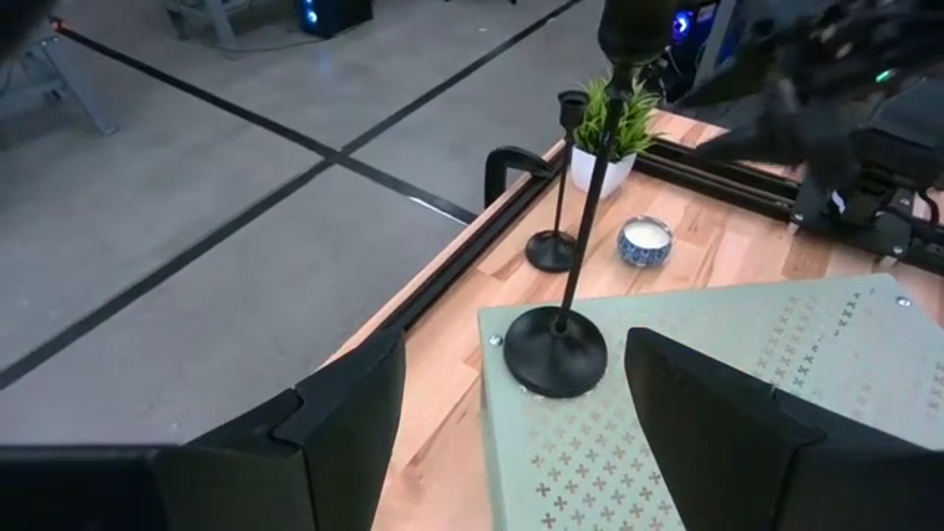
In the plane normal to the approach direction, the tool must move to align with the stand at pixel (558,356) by 4.3 cm to the right and 10.3 cm down.
